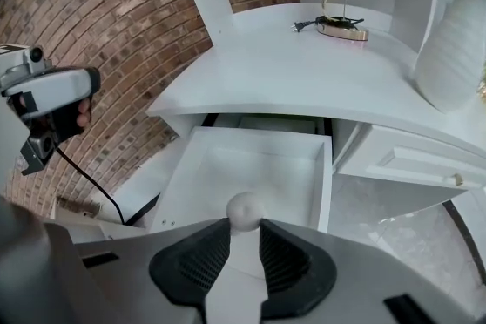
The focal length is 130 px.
(1) Ignore everything else; how wide is the small white ball? Tell me briefly.
Solution: About 3.3 cm, judging by the image.
(2) Figure out whether the small white ball or the open white desk drawer is nearer the camera. Tell me briefly.
Solution: The small white ball is closer to the camera.
